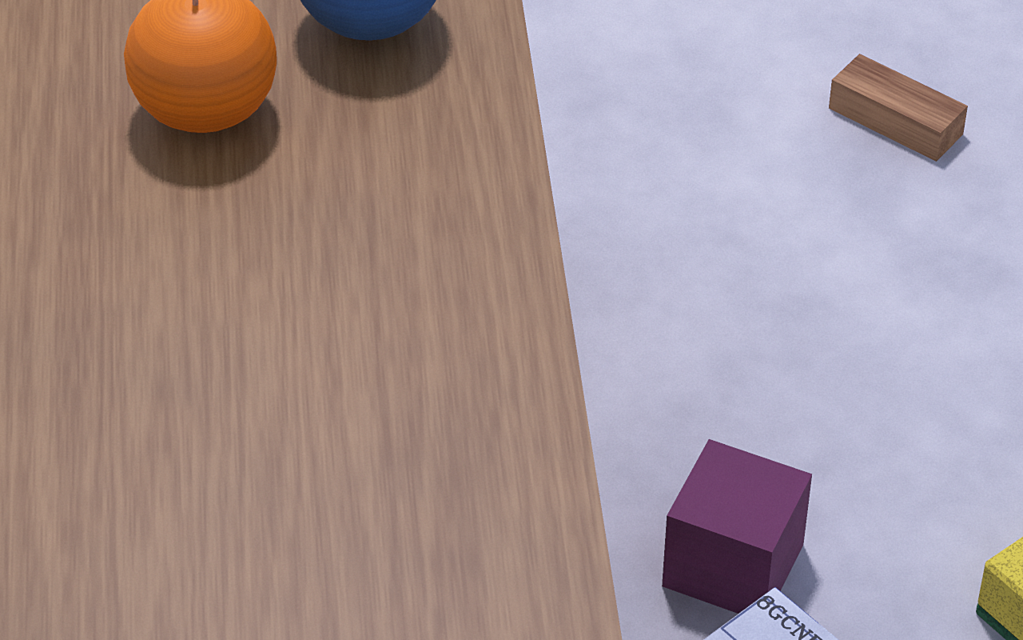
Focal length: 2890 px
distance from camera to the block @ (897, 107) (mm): 1471
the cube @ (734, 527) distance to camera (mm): 1240
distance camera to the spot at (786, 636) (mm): 1181
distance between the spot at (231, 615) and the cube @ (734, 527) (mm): 303
